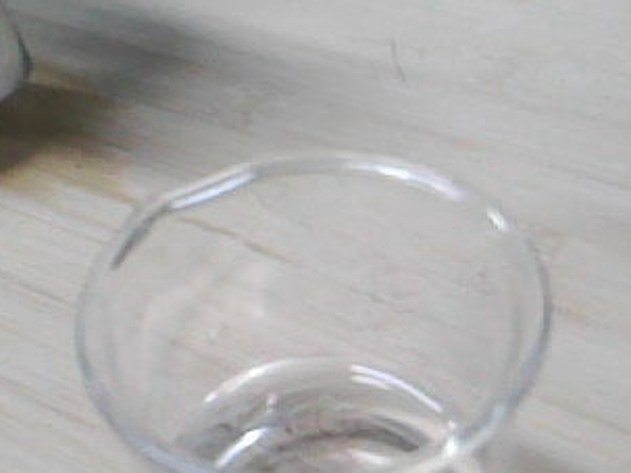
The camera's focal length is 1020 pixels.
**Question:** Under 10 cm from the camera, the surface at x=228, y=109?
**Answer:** No

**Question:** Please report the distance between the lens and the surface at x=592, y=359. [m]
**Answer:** About 0.176 m.

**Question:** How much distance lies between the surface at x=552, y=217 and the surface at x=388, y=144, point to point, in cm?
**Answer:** Approximately 4.1 cm.

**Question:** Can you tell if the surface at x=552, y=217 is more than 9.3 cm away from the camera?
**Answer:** Yes

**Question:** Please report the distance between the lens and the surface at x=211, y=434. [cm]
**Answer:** Approximately 16.5 cm.

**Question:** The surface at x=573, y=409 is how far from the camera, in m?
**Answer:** I'd estimate 0.168 m.

